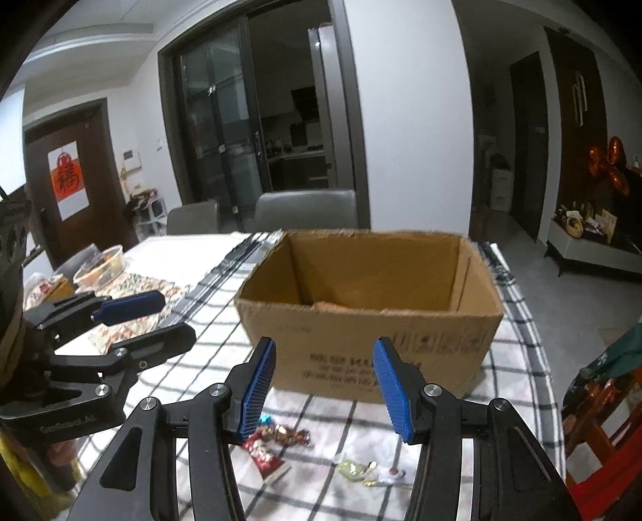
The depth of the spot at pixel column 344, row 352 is 20.9 cm.
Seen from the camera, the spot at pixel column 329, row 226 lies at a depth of 72.7 cm.
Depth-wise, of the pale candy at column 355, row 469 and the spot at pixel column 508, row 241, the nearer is the pale candy at column 355, row 469.
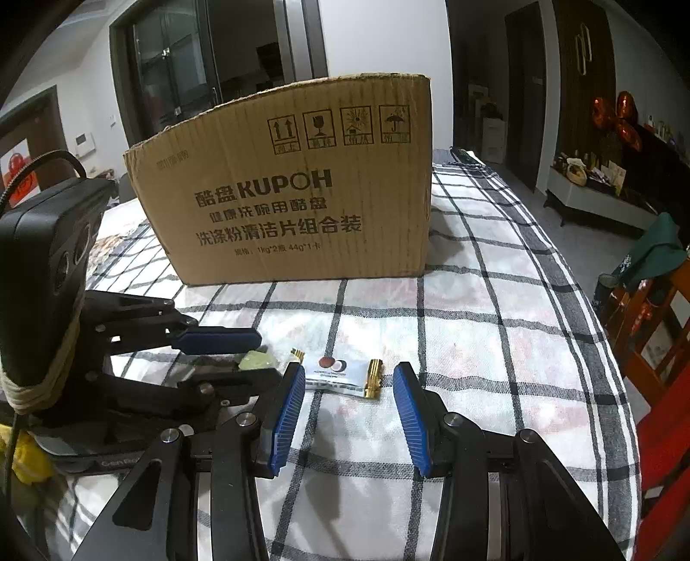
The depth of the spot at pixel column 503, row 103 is 219.1 cm.
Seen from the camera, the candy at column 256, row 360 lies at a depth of 15.7 cm.
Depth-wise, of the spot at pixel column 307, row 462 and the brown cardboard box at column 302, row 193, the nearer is the spot at pixel column 307, row 462.
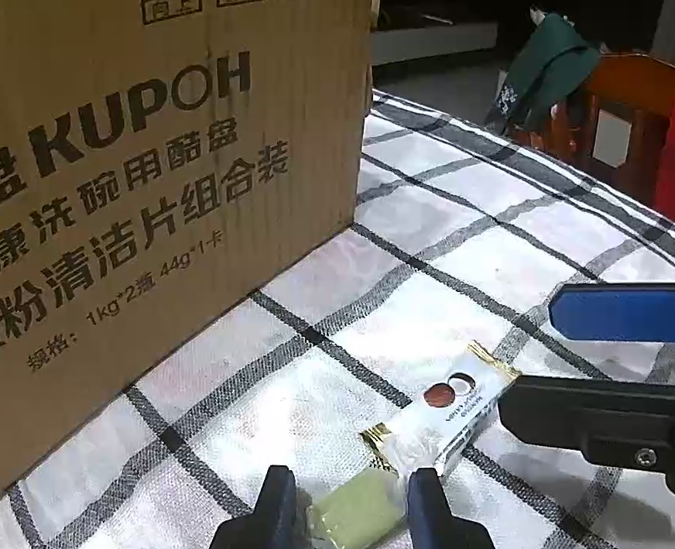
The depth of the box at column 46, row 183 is 9.4 cm.
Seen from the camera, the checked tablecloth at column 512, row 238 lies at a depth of 21.9 cm.
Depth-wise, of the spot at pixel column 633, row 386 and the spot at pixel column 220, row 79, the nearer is the spot at pixel column 633, row 386.
